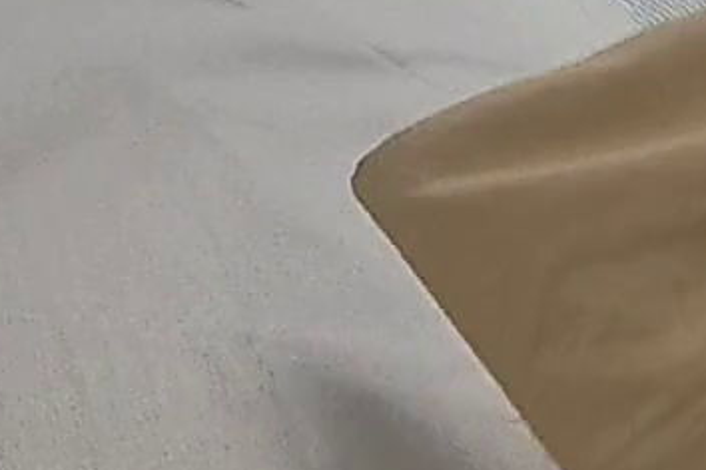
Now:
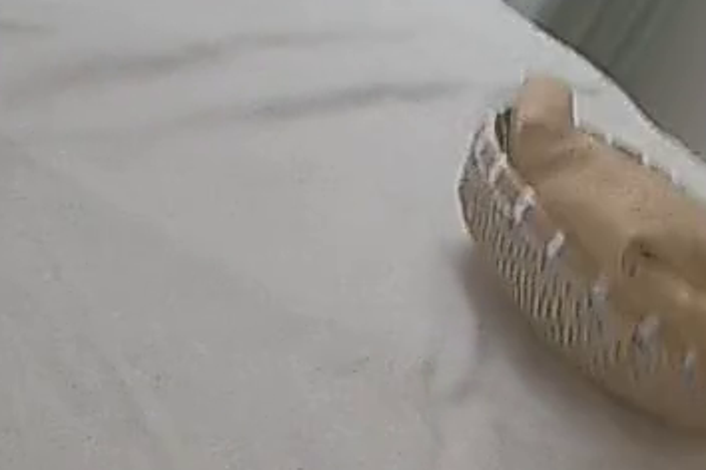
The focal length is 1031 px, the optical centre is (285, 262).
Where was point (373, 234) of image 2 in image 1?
hidden
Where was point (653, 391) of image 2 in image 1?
out of view
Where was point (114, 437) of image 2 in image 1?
[261, 455]
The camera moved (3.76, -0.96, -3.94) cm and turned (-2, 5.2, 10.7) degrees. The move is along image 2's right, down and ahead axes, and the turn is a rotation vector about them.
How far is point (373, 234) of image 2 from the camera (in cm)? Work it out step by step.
Same point in image 1: hidden, so can't triangulate
Depth ≈ 63.2 cm
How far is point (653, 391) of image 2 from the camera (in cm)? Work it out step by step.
Same point in image 1: out of view, so can't triangulate
Depth ≈ 57.2 cm
